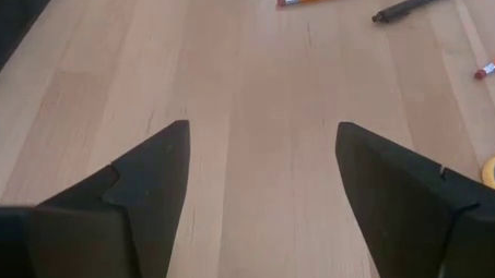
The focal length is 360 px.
**Which edge of the pencil at (x=492, y=67), right or left as the camera sees it, should a person grab to hold it at the end farthest from the gripper?**
right

**Which direction of camera yaw, left or right, would bring the black pen at (x=396, y=12) closer to the middle of the image?**
right

**If you traced a finger across the picture starting from its left side, would it hit the pencil at (x=492, y=67) after the black pen at (x=396, y=12)?**
yes

